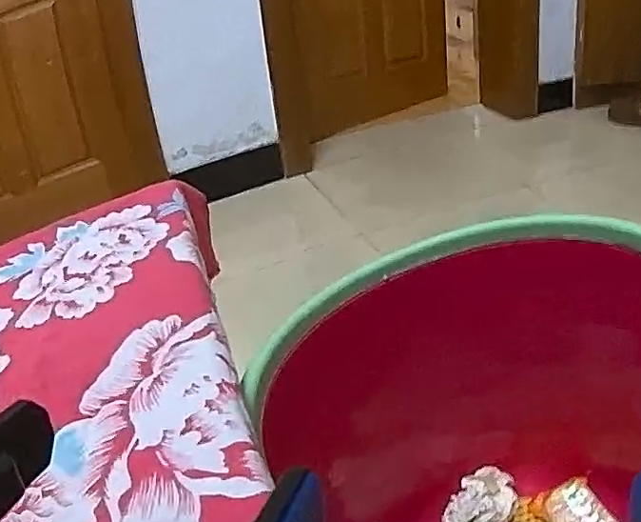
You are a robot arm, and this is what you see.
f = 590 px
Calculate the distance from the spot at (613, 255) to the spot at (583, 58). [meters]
2.01m
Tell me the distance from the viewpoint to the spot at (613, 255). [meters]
0.29m
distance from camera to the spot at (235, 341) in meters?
1.18m
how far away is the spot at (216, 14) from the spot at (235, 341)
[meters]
0.93m
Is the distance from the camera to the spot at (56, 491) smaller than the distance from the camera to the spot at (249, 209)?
Yes
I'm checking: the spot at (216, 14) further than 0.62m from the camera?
Yes
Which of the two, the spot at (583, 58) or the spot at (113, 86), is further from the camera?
The spot at (583, 58)
